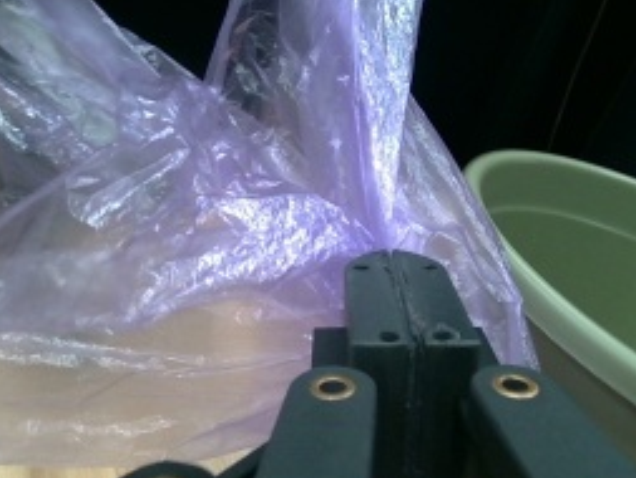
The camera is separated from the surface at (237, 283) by 17.6 cm.
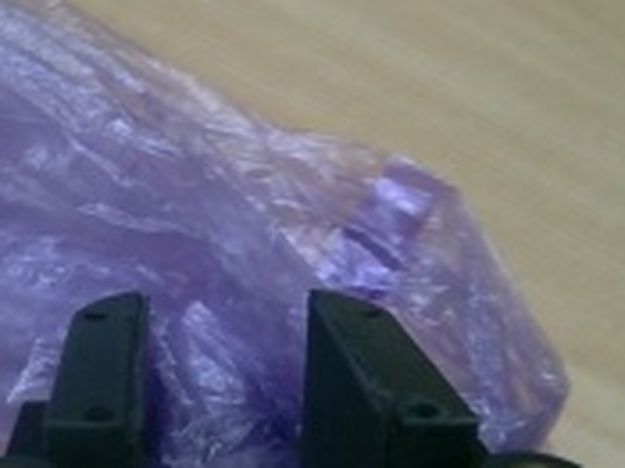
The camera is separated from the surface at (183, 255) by 11.4 cm.
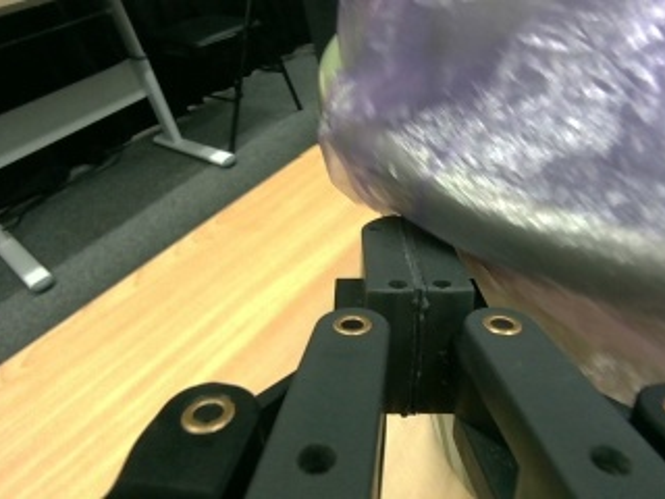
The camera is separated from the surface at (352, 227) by 39.4 cm.
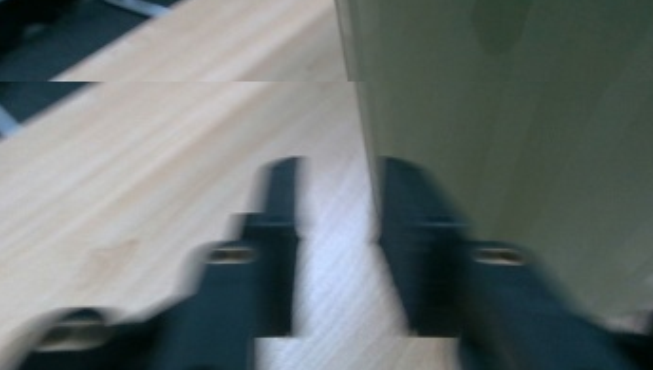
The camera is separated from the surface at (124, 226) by 24.6 cm.
